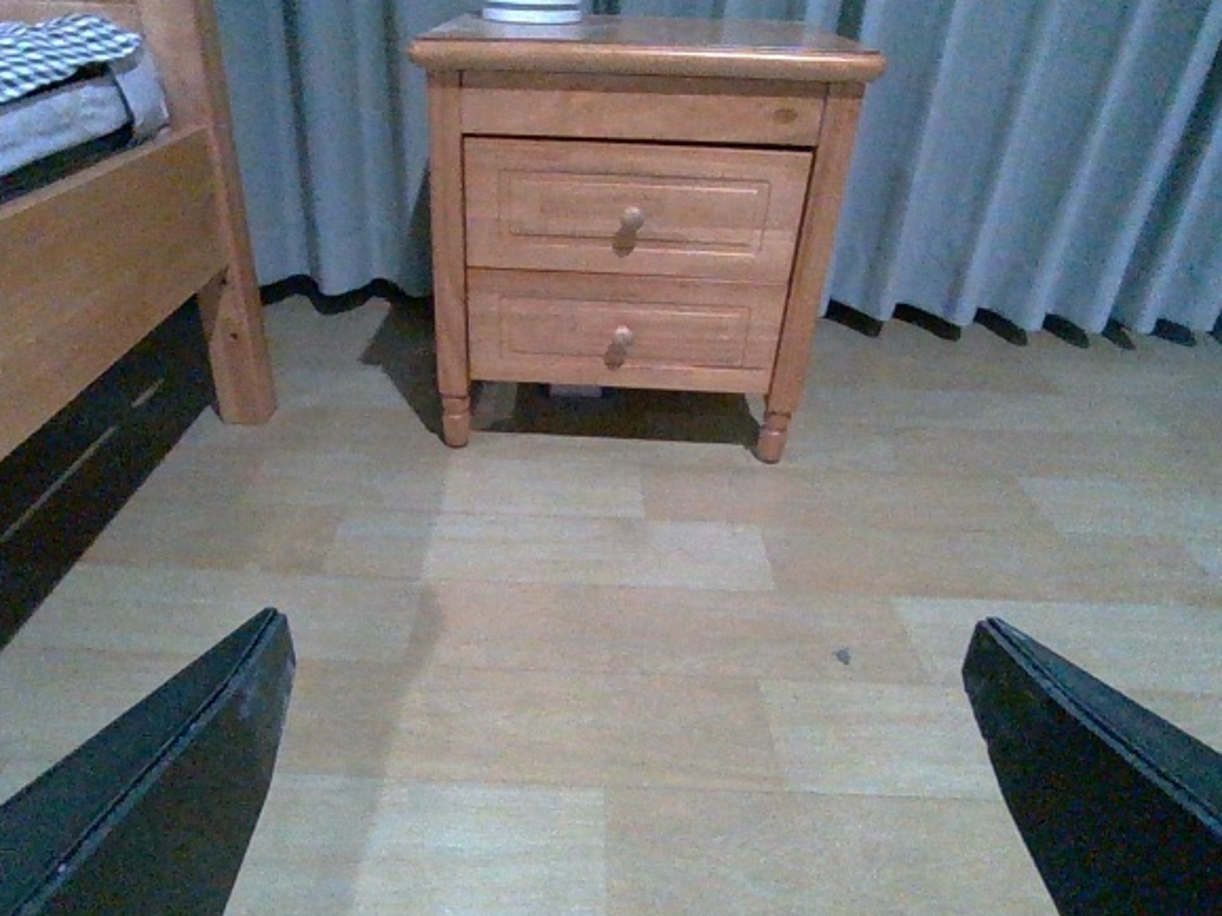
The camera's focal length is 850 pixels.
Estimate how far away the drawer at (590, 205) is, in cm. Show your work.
Physical span ≈ 35.2 cm
Edge pixels: (466, 199), (799, 217)
Span in the image = sqrt((799 - 466)^2 + (217 - 199)^2) = 333 px
Distance from the camera = focal length * physical span / span in the image = 850 * 35.2 / 333 = 89.8 cm
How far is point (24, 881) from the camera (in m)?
0.060
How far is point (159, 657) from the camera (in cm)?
77.6
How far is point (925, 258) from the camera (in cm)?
127.4
